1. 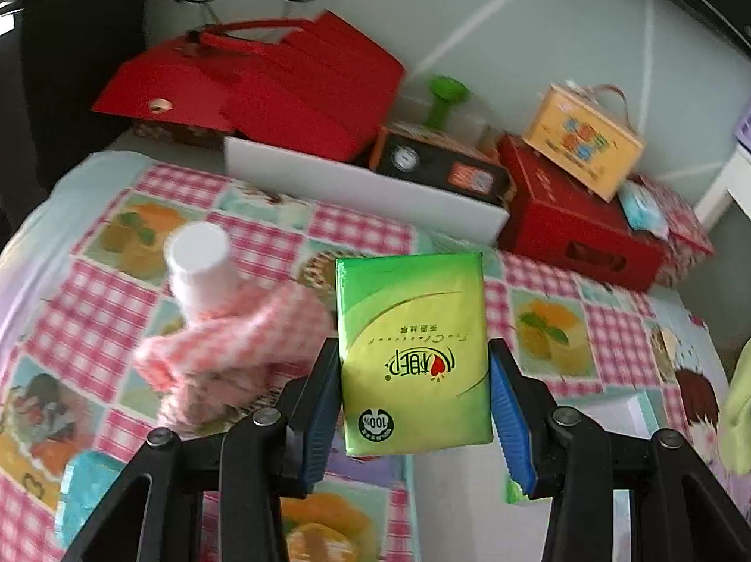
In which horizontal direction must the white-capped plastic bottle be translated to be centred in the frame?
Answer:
Right.
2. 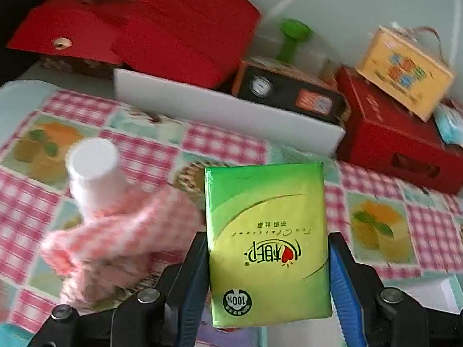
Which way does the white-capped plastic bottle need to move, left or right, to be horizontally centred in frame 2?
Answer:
Right.
